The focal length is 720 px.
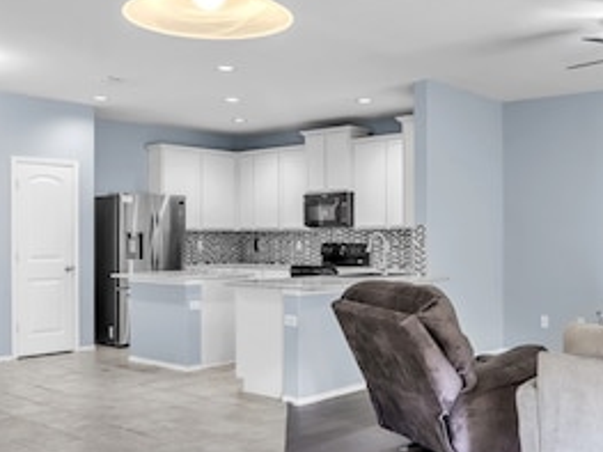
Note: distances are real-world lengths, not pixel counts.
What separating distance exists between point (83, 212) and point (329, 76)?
3324mm

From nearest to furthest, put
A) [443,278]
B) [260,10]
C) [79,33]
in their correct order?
[260,10] < [79,33] < [443,278]

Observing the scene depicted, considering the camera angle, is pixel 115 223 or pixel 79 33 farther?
pixel 115 223

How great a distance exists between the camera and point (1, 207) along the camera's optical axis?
7526mm

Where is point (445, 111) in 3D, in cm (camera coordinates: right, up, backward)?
(136, 107, -663)

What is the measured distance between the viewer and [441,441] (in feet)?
12.0

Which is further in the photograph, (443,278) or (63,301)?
(63,301)

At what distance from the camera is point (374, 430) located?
4622 mm

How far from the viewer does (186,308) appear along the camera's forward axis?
6.87m

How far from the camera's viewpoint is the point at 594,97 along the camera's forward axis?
6762mm

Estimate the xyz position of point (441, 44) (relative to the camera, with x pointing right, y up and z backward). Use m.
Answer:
(1.04, 1.33, -5.24)

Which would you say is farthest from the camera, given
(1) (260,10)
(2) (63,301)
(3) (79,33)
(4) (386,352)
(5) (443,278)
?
(2) (63,301)

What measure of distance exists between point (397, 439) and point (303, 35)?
280cm

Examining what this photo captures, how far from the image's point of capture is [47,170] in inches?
310

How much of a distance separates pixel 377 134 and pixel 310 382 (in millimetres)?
3800

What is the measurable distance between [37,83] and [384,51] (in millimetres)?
3360

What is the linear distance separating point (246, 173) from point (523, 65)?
474cm

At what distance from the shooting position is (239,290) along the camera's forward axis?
604 centimetres

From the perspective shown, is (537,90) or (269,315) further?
(537,90)

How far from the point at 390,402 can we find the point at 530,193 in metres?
3.90

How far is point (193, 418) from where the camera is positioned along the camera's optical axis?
5040 mm

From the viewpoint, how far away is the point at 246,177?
974 centimetres

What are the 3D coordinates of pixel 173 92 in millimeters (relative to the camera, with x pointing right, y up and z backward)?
(-1212, 1288, -7228)
